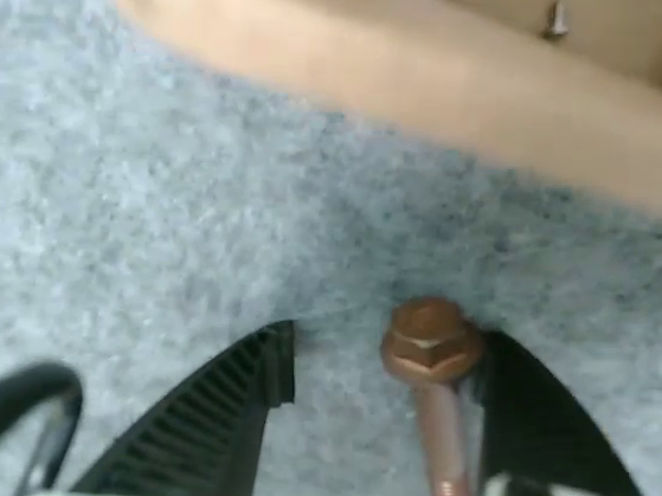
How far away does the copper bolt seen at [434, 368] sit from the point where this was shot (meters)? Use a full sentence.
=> From where the picture was taken, the copper bolt seen at [434, 368] is about 0.107 meters away.
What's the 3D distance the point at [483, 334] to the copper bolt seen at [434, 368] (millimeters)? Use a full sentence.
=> The distance separating the point at [483, 334] and the copper bolt seen at [434, 368] is roughly 17 millimeters.
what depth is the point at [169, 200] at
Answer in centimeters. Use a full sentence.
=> In this image, the depth of the point at [169, 200] is roughly 10.7 centimeters.
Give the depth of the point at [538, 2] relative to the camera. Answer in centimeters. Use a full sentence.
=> Looking through the camera, the point at [538, 2] is about 8.7 centimeters away.
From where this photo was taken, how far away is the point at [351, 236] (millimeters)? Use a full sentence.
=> The distance from the camera to the point at [351, 236] is 109 millimeters.
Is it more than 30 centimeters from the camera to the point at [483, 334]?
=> no
